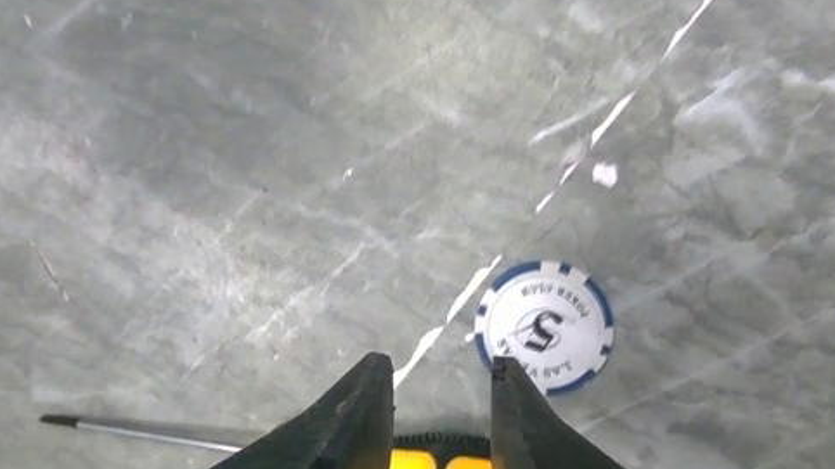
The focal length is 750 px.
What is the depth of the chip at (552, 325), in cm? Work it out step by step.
Real size ≈ 4.0 cm
Edges: (485, 294), (609, 352)
Apparent size = sqrt((609 - 485)^2 + (352 - 294)^2) = 137 px
Distance from the camera = focal length * real size / apparent size = 750 * 4.0 / 137 = 21.9 cm
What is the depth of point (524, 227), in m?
0.216
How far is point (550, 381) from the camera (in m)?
0.221
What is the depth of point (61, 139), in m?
0.221
